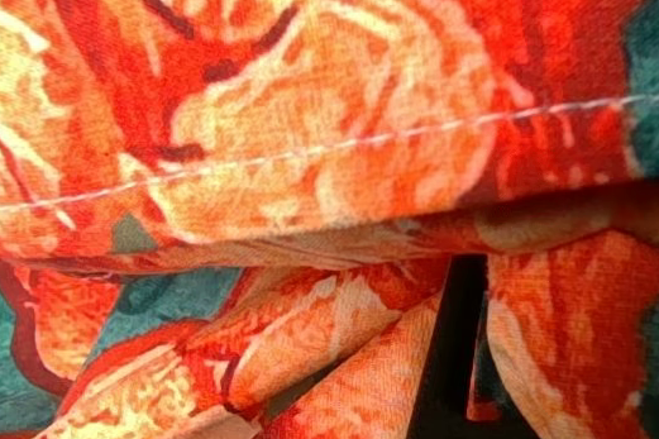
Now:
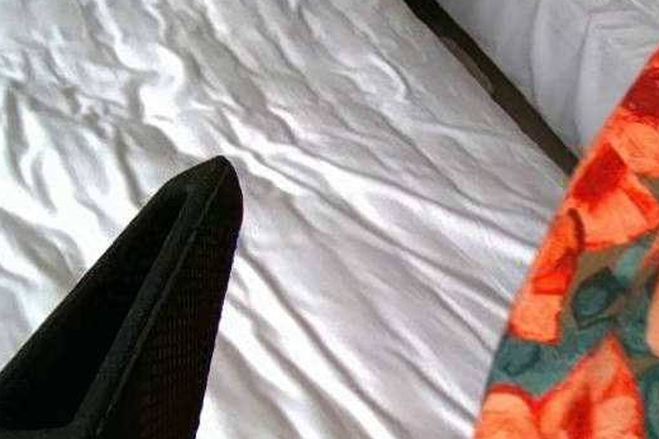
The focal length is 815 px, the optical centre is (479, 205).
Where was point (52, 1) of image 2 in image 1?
out of view
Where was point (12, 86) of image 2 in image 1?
out of view
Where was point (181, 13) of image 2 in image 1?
out of view
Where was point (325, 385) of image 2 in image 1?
out of view
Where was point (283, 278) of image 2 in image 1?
out of view
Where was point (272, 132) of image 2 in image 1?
out of view
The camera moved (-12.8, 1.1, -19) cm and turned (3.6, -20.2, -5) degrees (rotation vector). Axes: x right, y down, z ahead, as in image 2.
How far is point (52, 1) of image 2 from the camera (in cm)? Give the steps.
Match in image 1: out of view, so can't triangulate
Depth by eye ≈ 83.3 cm
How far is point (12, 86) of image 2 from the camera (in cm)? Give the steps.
Match in image 1: out of view, so can't triangulate
Depth by eye ≈ 71.8 cm
